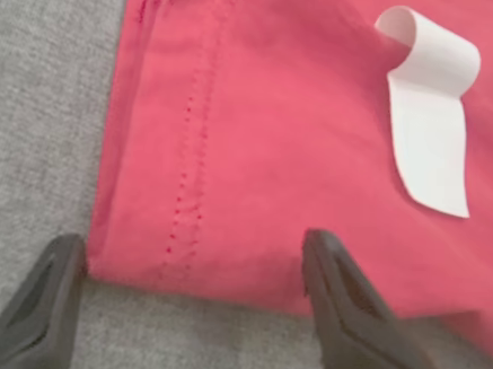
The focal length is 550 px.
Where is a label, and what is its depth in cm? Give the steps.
Location: (429, 111)
Edge pixels: (423, 16), (453, 215)
Size in the image = sqrt((453 - 423)^2 + (215 - 16)^2) = 201 px
Actual size ≈ 5.4 cm
Depth = focal length * actual size / size in the image = 550 * 5.4 / 201 = 14.8 cm
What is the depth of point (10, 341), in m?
0.078
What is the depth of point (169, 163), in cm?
11.4
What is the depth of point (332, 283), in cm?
9.1
